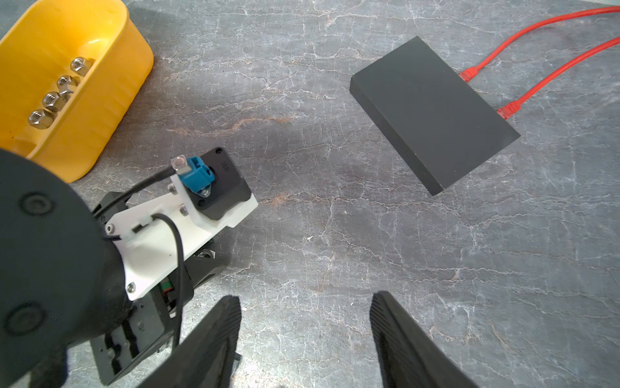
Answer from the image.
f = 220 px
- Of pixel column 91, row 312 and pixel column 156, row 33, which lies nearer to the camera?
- Pixel column 91, row 312
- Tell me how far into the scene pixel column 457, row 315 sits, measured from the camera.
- 20.7 cm
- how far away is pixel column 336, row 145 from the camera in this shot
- 26.9 cm
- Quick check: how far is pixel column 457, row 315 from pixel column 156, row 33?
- 54.5 cm
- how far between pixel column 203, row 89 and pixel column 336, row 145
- 20.9 cm
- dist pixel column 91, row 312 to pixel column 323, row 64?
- 32.6 cm
